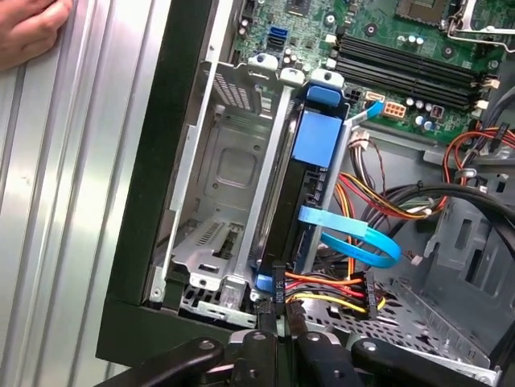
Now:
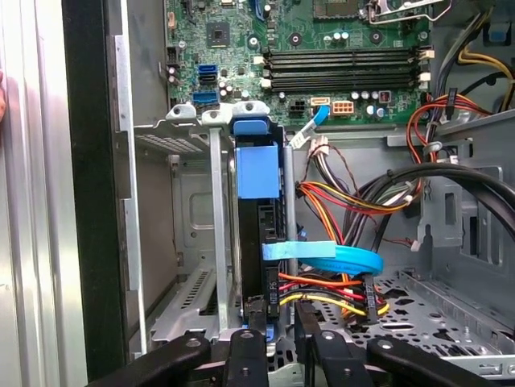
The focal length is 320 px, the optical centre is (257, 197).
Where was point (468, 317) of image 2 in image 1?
[452, 331]
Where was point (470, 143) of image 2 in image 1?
[501, 180]
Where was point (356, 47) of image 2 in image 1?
[425, 55]
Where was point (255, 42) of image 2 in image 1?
[332, 20]
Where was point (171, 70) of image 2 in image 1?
[244, 22]
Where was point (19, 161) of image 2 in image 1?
[72, 66]
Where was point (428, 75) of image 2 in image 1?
[485, 104]
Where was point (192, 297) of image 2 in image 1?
[206, 240]
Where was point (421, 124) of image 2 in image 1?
[461, 149]
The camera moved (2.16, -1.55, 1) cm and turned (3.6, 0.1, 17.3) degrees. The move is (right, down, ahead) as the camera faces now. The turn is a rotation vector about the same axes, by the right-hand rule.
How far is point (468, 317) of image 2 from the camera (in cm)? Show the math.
Match in image 1: (452, 331)
Lens distortion: small
Corrected for the turn = (452, 331) rotated by (-3.6, -0.1, -17.3) degrees = (490, 289)
Shift in y = 289 − 317 = -28 px
Pixels from centre = 289 − 197 = 92 px
Depth = (focal length × move down − pixels from centre × move ahead) ÷ shift = (320 × (-1.55) − 92 × 1) ÷ (-28) = (-496 − 92) ÷ (-28) = -588 ÷ (-28) = 21.0 cm
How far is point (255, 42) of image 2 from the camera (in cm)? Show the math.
Match in image 1: (332, 20)
Lens distortion: small
Corrected for the turn = (332, 20) rotated by (-3.6, -0.1, -17.3) degrees = (278, 32)
Shift in x = 278 − 255 = 23 px
Pixels from centre = 278 − 257 = 21 px
Depth = (focal length × move right − pixels from centre × move ahead) ÷ shift = (320 × 2.16 − 21 × 1) ÷ 23 = (691.2 − 21) ÷ 23 = 670.2 ÷ 23 = 29.1 cm
